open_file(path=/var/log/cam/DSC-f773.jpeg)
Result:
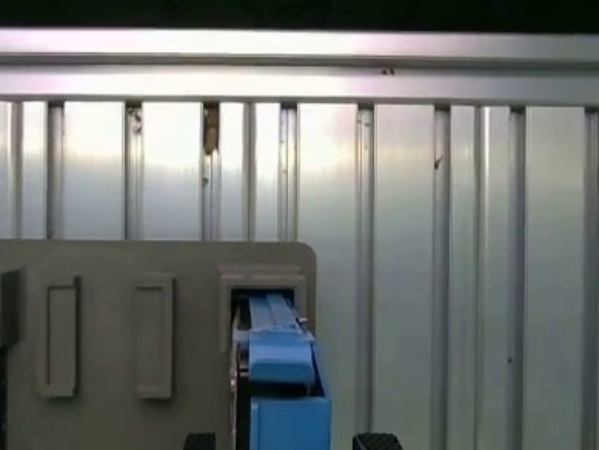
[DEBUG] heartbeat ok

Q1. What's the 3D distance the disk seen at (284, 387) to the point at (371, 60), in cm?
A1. 20.5 centimetres

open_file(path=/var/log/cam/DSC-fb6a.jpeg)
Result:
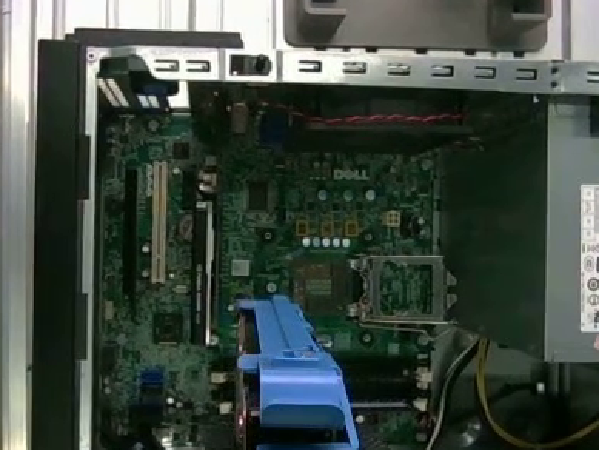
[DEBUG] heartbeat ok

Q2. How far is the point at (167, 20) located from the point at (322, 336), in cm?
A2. 26.5 centimetres

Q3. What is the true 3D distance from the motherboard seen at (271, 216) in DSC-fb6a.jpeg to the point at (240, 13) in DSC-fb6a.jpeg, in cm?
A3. 15.9 centimetres

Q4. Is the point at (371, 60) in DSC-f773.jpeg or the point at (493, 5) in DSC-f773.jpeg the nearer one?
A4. The point at (371, 60) in DSC-f773.jpeg

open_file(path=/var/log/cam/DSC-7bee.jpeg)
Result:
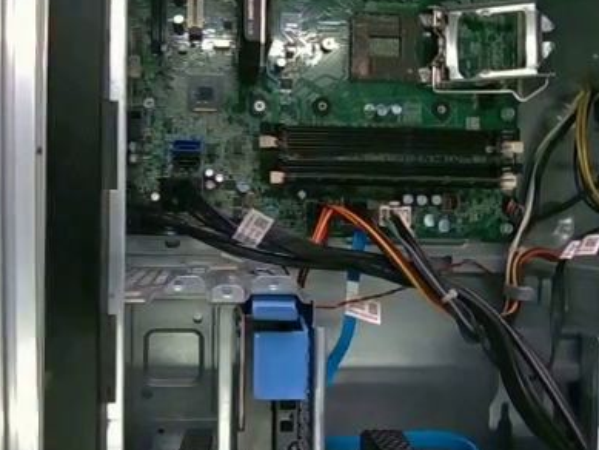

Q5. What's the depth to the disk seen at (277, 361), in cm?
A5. 23.4 centimetres

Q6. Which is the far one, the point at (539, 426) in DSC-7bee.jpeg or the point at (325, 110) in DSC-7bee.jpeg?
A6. The point at (325, 110) in DSC-7bee.jpeg

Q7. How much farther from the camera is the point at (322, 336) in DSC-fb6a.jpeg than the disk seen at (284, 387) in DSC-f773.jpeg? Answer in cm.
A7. 29.0 centimetres

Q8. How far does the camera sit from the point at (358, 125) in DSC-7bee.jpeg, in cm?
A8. 38.1 centimetres

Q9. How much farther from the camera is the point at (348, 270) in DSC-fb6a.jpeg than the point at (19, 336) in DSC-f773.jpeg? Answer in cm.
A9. 16.7 centimetres

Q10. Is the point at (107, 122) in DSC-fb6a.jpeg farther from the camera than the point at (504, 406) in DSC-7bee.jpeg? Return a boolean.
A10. True

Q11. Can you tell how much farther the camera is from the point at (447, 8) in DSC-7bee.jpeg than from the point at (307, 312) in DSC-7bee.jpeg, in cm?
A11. 13.1 centimetres

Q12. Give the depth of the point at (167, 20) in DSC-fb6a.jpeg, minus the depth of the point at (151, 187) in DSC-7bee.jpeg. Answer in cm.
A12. 9.9 centimetres

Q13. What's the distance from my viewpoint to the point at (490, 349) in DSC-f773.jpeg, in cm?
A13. 32.8 centimetres

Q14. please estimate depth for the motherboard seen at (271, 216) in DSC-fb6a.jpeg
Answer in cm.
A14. 45.0 centimetres

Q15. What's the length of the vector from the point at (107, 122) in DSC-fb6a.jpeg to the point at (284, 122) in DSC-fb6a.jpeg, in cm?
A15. 12.9 centimetres

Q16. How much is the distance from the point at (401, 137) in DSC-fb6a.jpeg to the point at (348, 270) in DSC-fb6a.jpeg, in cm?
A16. 13.4 centimetres

